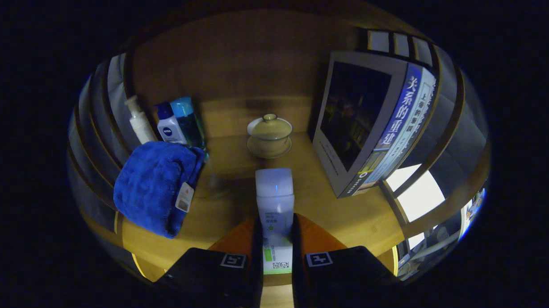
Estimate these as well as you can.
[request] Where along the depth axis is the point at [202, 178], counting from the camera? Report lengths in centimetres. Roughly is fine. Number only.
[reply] 26
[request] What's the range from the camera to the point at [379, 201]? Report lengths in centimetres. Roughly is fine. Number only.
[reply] 22
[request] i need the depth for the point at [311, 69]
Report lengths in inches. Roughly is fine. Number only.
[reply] 10
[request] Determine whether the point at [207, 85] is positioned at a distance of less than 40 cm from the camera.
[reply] Yep.
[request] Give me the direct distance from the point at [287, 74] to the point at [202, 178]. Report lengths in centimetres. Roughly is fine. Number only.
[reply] 30
